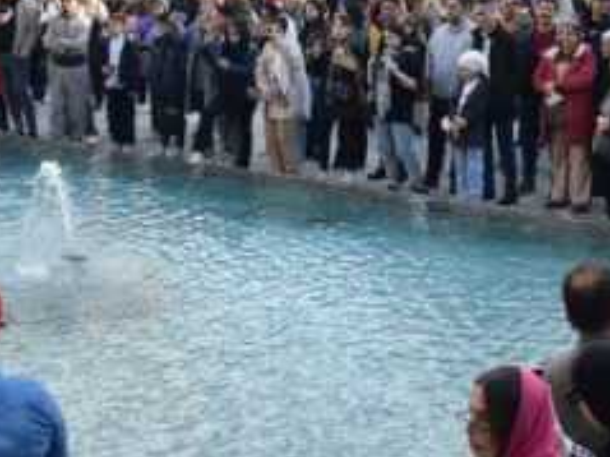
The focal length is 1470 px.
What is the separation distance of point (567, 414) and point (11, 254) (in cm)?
810

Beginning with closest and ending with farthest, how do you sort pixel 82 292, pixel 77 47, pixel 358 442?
pixel 358 442, pixel 82 292, pixel 77 47

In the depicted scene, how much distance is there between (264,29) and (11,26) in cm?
369

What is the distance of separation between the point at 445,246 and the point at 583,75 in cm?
174

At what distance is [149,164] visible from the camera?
578 inches

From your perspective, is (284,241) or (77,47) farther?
(77,47)

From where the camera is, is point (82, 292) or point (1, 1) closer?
point (82, 292)

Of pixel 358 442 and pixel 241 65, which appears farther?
pixel 241 65

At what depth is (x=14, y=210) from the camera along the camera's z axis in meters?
13.1

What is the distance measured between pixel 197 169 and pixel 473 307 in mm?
5037

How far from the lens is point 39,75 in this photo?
17.5m

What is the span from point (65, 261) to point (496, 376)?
8140mm

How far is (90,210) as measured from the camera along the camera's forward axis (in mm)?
13085

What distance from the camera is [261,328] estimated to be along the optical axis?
9.50 metres

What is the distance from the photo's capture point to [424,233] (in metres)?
11.9

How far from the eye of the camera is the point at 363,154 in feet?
44.3

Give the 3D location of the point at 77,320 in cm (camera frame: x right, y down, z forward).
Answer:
(-147, 59, 982)

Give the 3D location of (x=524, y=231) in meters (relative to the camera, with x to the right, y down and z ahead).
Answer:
(1.75, 0.02, 11.69)

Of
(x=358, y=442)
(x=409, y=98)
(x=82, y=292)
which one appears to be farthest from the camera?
(x=409, y=98)

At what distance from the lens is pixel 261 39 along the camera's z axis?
45.4 feet

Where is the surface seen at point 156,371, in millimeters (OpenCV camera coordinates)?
(-851, 821, 8730)

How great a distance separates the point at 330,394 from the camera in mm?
8268

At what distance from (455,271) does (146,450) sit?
378 cm
